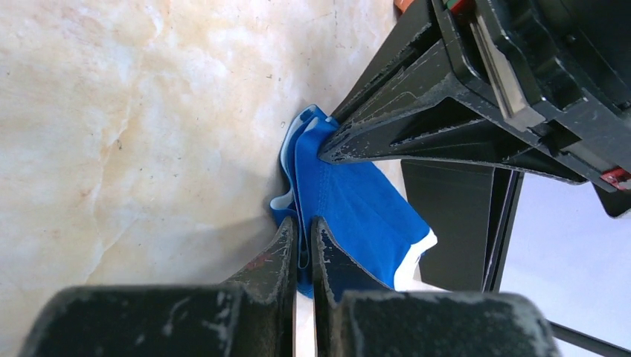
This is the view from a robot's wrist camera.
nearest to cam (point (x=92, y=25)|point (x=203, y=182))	point (x=92, y=25)
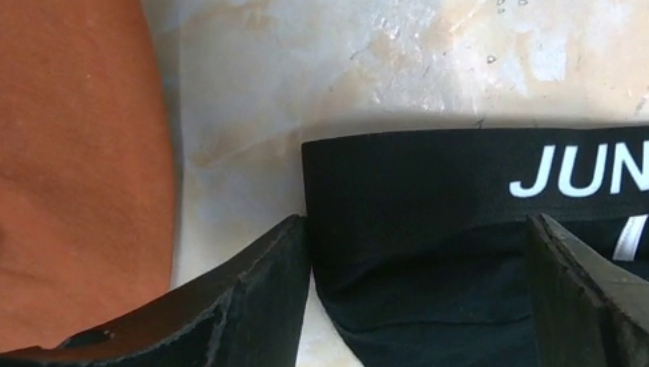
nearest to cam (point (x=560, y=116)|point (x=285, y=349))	point (x=285, y=349)
